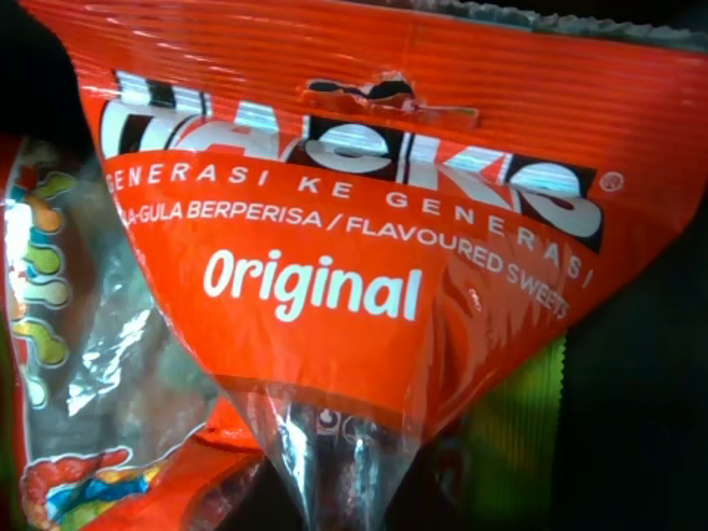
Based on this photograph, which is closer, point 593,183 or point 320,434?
point 320,434

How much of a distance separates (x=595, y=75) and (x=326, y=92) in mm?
49

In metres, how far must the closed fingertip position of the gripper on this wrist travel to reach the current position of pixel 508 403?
0.06

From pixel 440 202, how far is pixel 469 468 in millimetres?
87

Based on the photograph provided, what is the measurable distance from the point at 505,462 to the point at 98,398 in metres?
0.11

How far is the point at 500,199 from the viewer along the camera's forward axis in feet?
0.30

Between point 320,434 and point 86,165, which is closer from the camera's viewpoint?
point 320,434

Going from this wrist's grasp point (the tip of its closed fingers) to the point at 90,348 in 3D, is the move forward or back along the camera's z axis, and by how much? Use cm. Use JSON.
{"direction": "forward", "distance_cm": 2.7}

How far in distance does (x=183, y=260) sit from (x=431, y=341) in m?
0.04

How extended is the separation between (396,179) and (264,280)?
1.19 inches

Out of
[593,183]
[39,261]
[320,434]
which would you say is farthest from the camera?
[39,261]

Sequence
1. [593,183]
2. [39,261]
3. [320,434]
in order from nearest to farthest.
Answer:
[320,434] < [593,183] < [39,261]

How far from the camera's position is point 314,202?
8.4cm

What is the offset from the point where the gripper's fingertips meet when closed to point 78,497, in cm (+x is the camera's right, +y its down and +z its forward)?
(-7.1, 2.9, 3.2)

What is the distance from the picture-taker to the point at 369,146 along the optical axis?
93mm

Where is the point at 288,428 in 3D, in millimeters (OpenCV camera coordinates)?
(-11, 26, 77)

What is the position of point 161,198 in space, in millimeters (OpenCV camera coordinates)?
(-35, -12, 84)

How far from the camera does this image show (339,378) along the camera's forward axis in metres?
0.08

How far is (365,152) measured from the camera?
0.09 meters

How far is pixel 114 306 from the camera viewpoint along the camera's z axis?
124mm

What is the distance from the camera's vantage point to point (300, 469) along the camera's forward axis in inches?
2.75

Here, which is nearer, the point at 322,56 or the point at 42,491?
the point at 322,56

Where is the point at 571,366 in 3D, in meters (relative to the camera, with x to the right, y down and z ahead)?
(0.055, 0.026, 0.123)

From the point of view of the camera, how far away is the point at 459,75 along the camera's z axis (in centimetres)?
8.7

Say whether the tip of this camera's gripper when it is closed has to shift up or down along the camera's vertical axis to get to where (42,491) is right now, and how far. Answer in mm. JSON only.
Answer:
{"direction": "down", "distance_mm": 26}

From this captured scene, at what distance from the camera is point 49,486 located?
0.12 metres

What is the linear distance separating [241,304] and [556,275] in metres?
0.06
